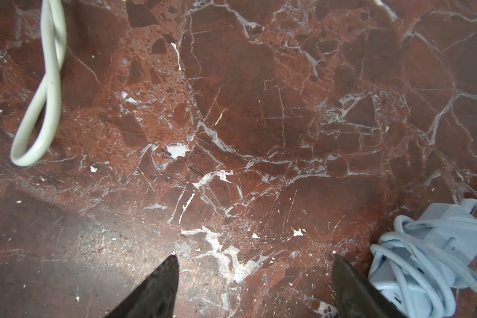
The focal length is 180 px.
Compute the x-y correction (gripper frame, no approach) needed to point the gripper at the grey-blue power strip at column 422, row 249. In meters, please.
right 0.168 m / down 0.070 m
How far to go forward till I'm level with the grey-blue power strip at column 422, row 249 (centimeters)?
6.5 cm
